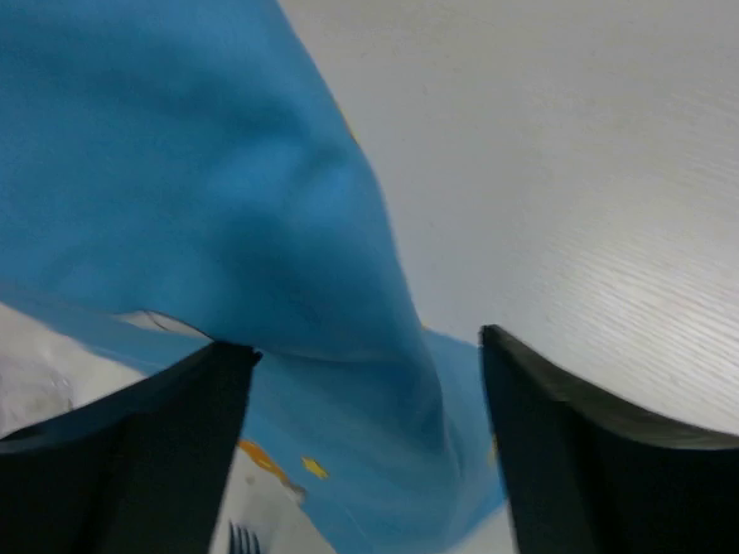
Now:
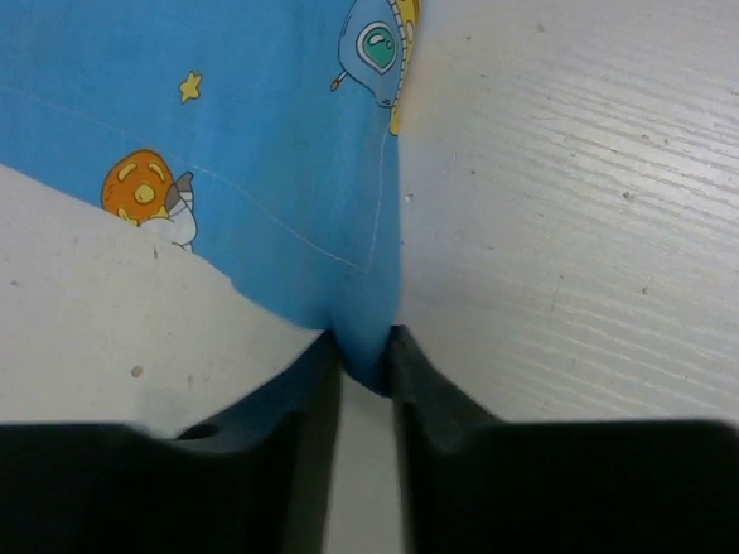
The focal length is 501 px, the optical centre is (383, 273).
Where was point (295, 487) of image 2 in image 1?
on the gripper
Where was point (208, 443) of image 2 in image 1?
on the gripper
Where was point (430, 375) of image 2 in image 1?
on the gripper
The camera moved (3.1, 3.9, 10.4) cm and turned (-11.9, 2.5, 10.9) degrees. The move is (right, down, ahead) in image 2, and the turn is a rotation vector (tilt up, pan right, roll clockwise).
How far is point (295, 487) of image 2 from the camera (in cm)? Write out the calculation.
Same point in image 1: it moves with the camera, so can't triangulate
Depth by eye ≈ 8.3 cm
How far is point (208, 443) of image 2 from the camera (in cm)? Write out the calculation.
Same point in image 1: it moves with the camera, so can't triangulate
Depth by eye ≈ 6.7 cm
